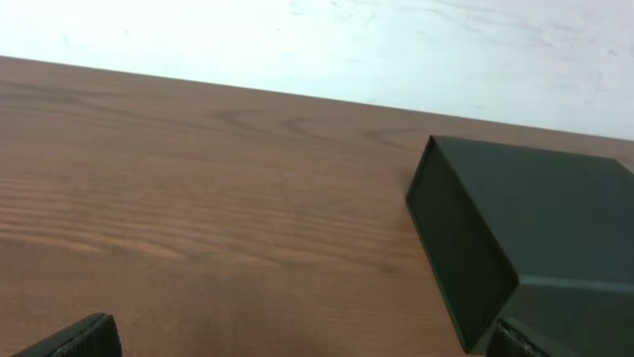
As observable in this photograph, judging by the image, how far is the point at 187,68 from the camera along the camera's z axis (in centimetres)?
59.3

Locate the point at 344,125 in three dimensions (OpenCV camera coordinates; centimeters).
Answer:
(3.7, -7.3, 56.2)

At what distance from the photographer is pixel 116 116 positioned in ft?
1.533

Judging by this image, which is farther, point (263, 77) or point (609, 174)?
point (263, 77)

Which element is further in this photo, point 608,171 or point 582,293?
point 608,171

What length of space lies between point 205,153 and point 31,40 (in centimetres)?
34.4

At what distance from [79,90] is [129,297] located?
13.59 inches

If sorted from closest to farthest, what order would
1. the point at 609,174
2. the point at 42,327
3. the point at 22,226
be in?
the point at 42,327 → the point at 22,226 → the point at 609,174

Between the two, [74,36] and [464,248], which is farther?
[74,36]

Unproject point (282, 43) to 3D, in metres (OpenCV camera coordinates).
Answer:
(-0.051, -0.196, 0.591)

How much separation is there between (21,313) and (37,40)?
0.461 meters

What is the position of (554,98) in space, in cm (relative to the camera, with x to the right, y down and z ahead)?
(39.1, -13.2, 68.0)

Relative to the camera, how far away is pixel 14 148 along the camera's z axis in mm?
383

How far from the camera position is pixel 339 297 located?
1.022 feet

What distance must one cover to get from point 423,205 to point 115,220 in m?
0.280

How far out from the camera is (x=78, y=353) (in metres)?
0.076

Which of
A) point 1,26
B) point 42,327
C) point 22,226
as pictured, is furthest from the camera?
point 1,26

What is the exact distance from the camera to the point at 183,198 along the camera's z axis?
37.2 cm

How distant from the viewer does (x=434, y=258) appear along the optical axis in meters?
0.356

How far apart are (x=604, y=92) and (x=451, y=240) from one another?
0.542m

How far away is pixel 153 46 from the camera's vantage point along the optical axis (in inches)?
22.58

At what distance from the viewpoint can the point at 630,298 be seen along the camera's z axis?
261 mm

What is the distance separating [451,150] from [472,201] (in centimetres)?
7.8
